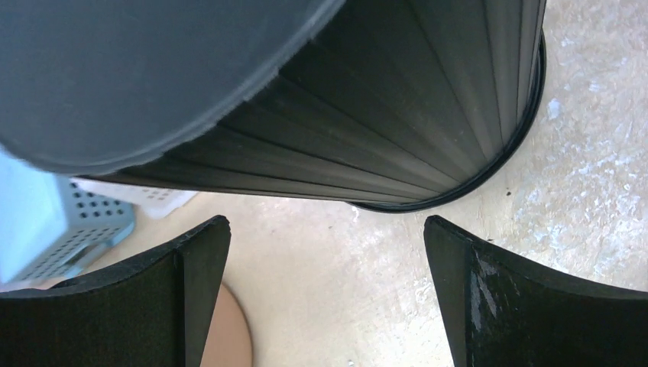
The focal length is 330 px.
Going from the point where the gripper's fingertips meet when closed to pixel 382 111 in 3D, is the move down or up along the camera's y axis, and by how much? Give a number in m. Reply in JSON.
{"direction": "up", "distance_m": 0.033}

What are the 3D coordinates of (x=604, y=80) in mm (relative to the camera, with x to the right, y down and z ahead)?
(207, -82, 247)

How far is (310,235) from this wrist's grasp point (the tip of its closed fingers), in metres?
0.208

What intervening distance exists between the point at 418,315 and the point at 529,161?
0.165 metres

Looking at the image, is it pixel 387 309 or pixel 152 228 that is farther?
pixel 152 228

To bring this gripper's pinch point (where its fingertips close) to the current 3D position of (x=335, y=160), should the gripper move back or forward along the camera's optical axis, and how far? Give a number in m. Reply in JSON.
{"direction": "back", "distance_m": 0.059}

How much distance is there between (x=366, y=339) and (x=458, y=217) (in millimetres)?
151

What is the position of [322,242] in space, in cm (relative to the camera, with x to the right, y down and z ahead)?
(-0.9, 5.6, 34.8)

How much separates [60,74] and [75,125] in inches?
0.55

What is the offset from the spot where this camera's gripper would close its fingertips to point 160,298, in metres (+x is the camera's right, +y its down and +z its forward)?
(-0.044, 0.015, -0.060)

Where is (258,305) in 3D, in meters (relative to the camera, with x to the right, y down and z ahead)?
(-0.083, 0.134, 0.383)

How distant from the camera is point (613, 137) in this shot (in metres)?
0.245

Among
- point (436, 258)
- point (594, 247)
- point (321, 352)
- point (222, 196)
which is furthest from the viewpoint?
point (222, 196)

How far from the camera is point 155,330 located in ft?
0.285

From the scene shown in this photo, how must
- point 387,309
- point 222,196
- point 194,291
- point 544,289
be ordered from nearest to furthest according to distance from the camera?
point 544,289 → point 194,291 → point 387,309 → point 222,196

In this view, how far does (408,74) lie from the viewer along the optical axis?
0.070 meters

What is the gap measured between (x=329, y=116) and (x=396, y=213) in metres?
0.254

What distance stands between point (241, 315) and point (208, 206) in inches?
5.47

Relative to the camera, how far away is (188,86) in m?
0.056

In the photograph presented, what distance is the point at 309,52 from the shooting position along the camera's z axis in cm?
5.1

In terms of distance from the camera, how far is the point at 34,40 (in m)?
0.077

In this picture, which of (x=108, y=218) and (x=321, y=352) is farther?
(x=108, y=218)

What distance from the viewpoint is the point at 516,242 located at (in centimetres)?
27.2

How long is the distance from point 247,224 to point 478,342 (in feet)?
1.066

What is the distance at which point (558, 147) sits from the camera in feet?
0.852

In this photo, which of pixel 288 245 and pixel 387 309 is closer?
pixel 387 309

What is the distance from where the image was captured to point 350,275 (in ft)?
1.099
